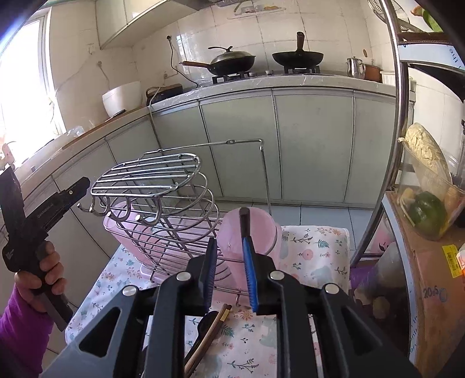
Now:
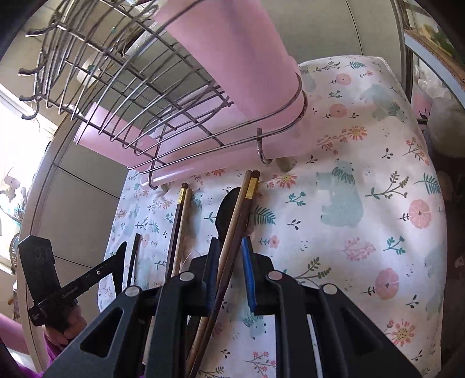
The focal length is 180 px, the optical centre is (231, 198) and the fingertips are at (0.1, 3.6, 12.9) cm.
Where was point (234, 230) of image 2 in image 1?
[210, 336]
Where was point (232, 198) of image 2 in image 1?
[211, 317]
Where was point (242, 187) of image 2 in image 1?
[219, 313]
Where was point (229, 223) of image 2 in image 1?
[206, 330]
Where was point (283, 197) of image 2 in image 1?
[241, 324]
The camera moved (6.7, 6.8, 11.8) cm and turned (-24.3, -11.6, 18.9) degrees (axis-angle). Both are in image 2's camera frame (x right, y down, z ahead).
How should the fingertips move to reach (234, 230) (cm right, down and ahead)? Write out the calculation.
Match in image 1: (210, 336)
Lens distortion: too large to triangulate
Depth ~ 16.0 cm
Right of the camera ~ 0.3 cm
Down from the camera ~ 3.0 cm
From the fingertips = (right, down, depth) - fingertips = (0.3, 3.0, 16.0) - (0.1, 3.6, 12.9) = (0.2, -0.6, 3.1) cm
Would closing now pinch that exact spot? no
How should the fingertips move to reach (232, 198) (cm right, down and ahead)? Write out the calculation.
Match in image 1: (211, 317)
Lens distortion: too large to triangulate
Depth ~ 18.2 cm
Right of the camera = (x - centre x) * depth / focal length = (232 - 231) * 18.2 / 180 = 0.1 cm
Down from the camera = (y - centre y) * depth / focal length = (198 - 198) * 18.2 / 180 = 0.0 cm
From the fingertips = (right, down, depth) - fingertips = (0.1, 0.0, 18.2) - (0.1, 3.6, 12.9) = (0.0, -3.6, 5.3) cm
Would closing now pinch that exact spot? no
